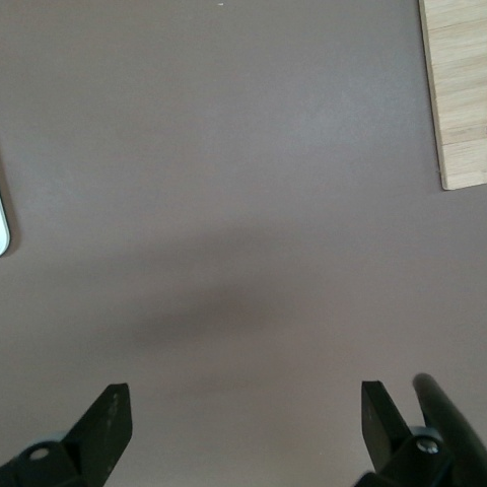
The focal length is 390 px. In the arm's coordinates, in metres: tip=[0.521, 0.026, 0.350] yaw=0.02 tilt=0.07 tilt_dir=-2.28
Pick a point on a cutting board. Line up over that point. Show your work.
Cutting board: pixel (471, 122)
Where the gripper would land: (273, 245)
Error right in the picture ≈ 0.238 m
Error up in the picture ≈ 0.150 m
Picture right, in the arm's axes = (cos(yaw), sin(yaw)) = (cos(0.02), sin(0.02)) = (1.000, 0.020)
Picture up, in the arm's axes = (-sin(yaw), cos(yaw)) = (-0.020, 1.000)
Move = error right × picture right + error up × picture up = 0.238 × (1.000, 0.020) + 0.150 × (-0.020, 1.000) = (0.235, 0.155) m
Target = tip + move = (0.521, 0.026) + (0.235, 0.155) = (0.756, 0.181) m
Length of the move = √(0.235² + 0.155²) = 0.282 m
Already lined up (within 0.02 m)? 0.282 ≥ 0.02, so no
